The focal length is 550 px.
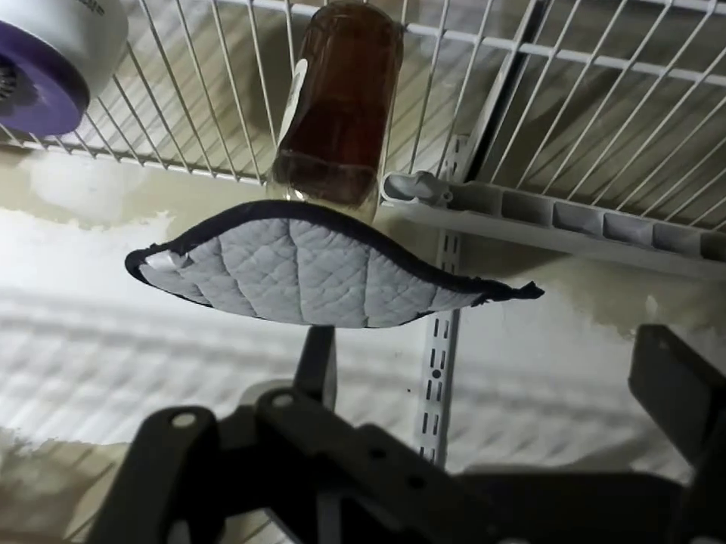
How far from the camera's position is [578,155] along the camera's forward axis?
46.5cm

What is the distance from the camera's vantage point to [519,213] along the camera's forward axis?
20.24 inches

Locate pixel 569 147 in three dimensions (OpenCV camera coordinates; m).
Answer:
(0.172, -0.103, 0.456)

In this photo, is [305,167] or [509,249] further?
[509,249]

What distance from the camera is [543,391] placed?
556 mm

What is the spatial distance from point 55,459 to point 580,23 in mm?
562

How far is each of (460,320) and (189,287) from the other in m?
0.35

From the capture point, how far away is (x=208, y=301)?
302mm

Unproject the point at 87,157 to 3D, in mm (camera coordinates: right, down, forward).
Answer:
(-305, -127, 629)

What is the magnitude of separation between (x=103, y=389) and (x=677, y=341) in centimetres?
53.2

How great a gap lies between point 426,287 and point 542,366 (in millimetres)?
351

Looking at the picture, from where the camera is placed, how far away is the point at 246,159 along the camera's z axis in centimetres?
58.7

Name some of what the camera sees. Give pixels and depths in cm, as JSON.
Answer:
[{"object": "reddish-brown bottle", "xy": [349, 91], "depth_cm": 32.9}]

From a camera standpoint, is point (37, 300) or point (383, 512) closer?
point (383, 512)

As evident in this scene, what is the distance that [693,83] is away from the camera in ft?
1.21

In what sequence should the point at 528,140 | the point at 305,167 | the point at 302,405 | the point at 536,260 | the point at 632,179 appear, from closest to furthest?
the point at 302,405 < the point at 305,167 < the point at 528,140 < the point at 632,179 < the point at 536,260

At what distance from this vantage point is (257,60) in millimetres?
427

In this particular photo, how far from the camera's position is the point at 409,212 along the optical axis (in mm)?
544
